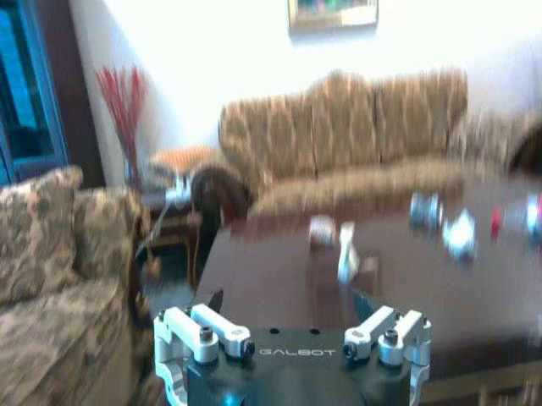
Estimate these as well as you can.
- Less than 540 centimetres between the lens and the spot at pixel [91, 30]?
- yes
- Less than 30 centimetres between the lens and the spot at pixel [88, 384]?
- no
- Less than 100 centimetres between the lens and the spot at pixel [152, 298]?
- no
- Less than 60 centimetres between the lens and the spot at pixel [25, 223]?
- no
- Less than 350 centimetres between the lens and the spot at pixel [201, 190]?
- yes
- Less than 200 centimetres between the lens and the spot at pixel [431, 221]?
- yes
